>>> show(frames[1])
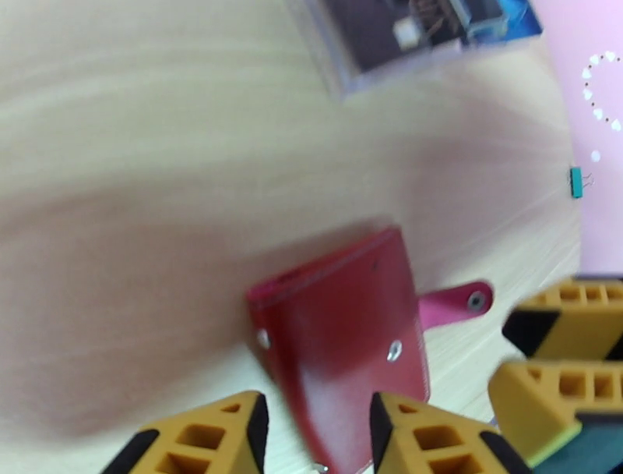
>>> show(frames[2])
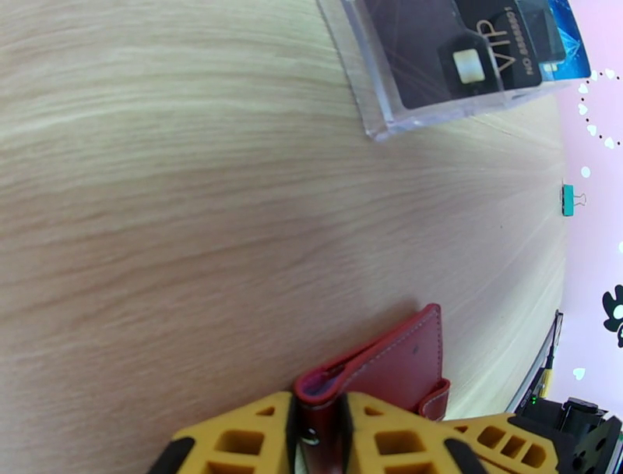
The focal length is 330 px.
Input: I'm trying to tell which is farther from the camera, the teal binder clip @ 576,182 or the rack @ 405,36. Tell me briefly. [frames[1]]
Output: That would be the teal binder clip.
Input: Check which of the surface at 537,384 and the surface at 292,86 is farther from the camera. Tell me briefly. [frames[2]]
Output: The surface at 537,384 is deeper.
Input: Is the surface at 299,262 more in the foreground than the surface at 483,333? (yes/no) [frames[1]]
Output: yes
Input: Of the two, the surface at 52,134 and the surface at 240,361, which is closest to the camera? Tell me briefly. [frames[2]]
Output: The nearer one is the surface at 52,134.
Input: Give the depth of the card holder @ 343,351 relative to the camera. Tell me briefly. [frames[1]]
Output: Looks like 0.123 m.
